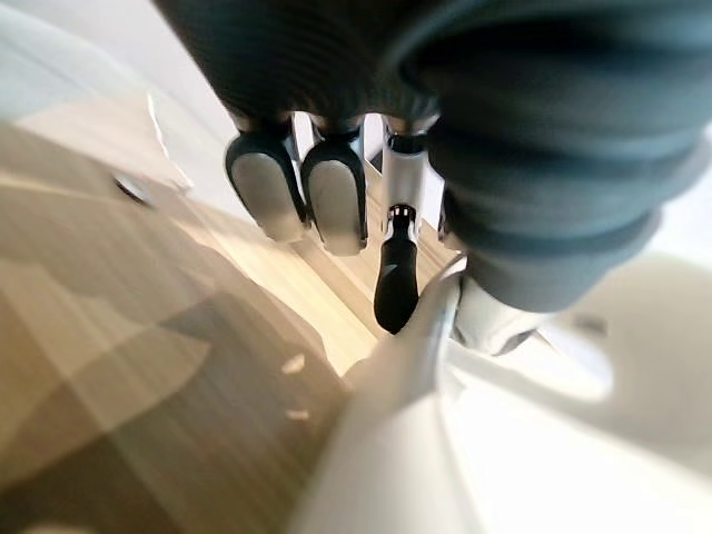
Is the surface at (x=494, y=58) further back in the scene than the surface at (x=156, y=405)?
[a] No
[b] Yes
[a] No
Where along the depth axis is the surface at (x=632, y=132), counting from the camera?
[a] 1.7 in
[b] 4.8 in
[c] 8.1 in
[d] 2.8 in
[a] 1.7 in
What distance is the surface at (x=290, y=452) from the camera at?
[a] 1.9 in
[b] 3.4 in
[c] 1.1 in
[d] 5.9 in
[b] 3.4 in
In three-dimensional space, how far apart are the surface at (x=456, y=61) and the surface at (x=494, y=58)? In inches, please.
0.2 in
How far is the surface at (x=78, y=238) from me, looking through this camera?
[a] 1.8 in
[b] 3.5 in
[b] 3.5 in
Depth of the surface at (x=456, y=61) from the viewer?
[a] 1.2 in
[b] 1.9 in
[b] 1.9 in
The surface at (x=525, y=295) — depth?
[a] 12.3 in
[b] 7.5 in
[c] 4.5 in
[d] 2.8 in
[d] 2.8 in
